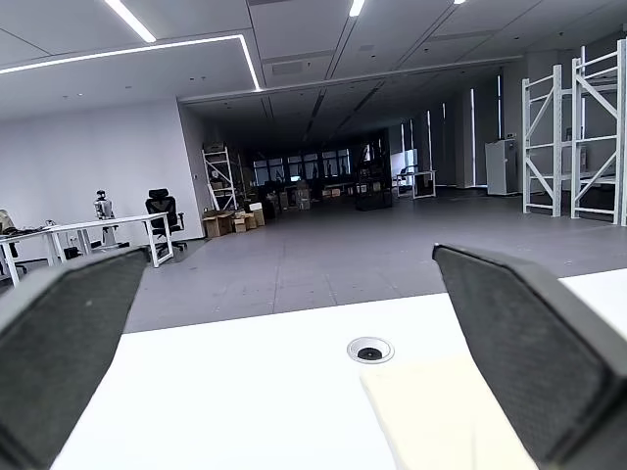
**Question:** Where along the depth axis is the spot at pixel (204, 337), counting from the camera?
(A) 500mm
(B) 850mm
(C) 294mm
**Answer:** A

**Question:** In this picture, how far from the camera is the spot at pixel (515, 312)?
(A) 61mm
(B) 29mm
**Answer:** A

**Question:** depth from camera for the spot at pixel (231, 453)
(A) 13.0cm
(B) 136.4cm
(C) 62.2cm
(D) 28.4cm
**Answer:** D

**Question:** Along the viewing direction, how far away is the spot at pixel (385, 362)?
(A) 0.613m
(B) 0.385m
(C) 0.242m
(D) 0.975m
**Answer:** B

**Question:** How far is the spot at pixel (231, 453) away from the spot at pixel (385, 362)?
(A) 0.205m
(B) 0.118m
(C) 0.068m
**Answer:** A

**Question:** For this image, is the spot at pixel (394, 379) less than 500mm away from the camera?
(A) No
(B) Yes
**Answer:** B

